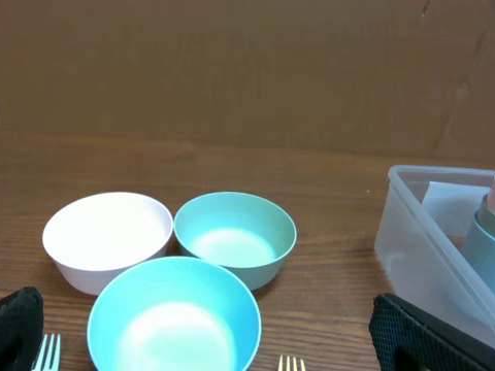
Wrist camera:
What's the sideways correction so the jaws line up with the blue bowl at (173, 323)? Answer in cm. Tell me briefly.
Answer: Probably 3 centimeters left.
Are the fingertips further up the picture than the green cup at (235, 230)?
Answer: No.
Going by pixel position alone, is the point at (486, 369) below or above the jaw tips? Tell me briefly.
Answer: In the photo, the point at (486, 369) is below the jaw tips.
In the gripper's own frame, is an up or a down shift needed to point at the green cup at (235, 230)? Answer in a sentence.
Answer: It's down in the gripper's frame.
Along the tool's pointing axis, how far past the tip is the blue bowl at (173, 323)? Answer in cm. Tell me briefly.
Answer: About 13 centimeters.
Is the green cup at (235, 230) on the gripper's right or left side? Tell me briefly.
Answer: Looks like right.
